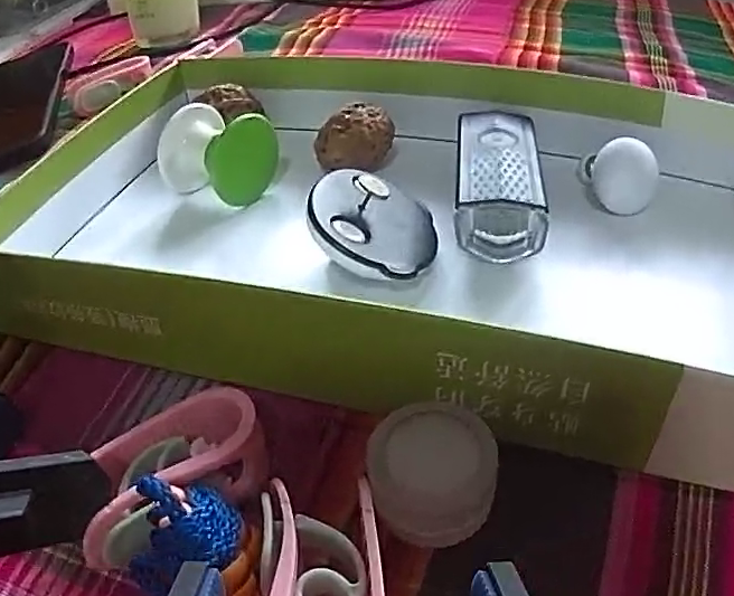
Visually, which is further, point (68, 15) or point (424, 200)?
point (68, 15)

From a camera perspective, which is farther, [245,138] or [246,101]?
[246,101]

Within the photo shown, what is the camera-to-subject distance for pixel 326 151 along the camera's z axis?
24.5 centimetres

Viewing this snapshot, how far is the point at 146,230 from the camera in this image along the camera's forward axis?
24.0cm

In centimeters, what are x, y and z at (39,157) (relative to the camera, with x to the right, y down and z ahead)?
(-16.2, -7.6, 31.4)

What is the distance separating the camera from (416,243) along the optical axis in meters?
0.202

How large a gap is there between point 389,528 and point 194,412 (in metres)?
0.051

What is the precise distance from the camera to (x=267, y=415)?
0.169 m

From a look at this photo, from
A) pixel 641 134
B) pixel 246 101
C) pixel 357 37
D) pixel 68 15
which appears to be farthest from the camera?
pixel 68 15

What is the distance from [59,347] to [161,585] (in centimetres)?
10.0

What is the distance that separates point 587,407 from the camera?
138mm

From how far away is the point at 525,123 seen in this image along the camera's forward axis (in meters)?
0.234

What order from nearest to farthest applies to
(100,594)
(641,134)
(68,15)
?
(100,594) < (641,134) < (68,15)

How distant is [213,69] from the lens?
0.928 feet

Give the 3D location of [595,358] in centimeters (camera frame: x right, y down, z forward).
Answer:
(4.5, 1.1, 12.9)

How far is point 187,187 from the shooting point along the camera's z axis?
24.7cm

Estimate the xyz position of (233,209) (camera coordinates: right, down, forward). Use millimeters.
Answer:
(-48, -32, 244)

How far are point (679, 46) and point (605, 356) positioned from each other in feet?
1.099

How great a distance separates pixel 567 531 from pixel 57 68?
389 mm

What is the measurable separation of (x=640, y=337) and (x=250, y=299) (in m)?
0.106

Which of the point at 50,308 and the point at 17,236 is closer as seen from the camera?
the point at 50,308

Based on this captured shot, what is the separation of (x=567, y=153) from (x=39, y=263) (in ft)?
0.620

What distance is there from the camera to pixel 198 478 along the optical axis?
0.447ft
